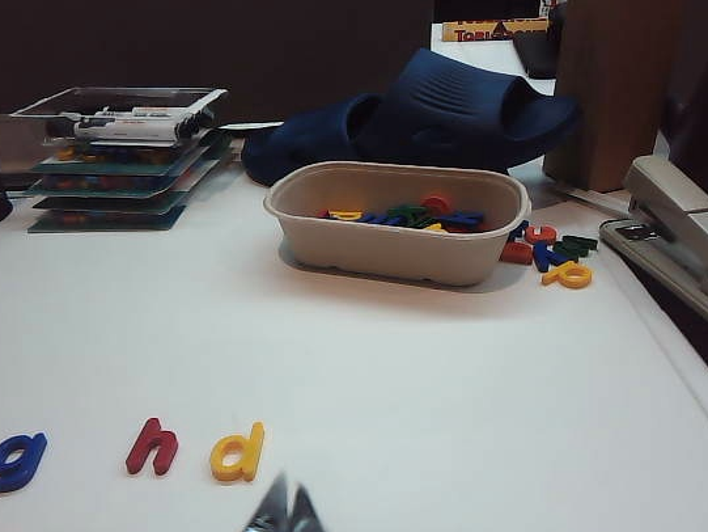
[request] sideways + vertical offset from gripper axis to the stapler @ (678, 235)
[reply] Aligning the claw with the stapler @ (678, 235) in gripper coordinates takes 22.1 cm to the right and 10.3 cm down.
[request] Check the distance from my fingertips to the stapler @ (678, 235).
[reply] Distance from the claw tips to the stapler @ (678, 235) is estimated at 37.7 cm.
